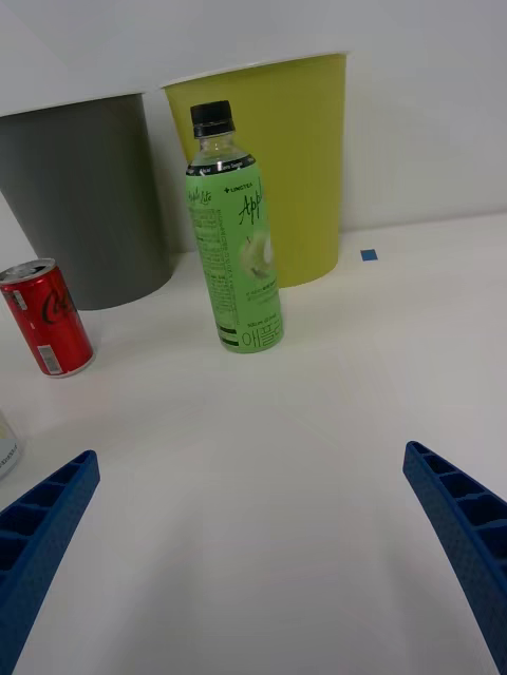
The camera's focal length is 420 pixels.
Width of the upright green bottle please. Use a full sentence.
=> The true width of the upright green bottle is 0.062 metres.
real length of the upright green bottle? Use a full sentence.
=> The overall length of the upright green bottle works out to 0.204 metres.
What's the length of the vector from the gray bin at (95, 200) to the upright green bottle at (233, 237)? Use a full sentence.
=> The segment joining the gray bin and the upright green bottle has a length of 0.221 metres.
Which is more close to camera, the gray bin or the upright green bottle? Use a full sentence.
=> Out of the gray bin and the upright green bottle, closest to the camera is the upright green bottle.
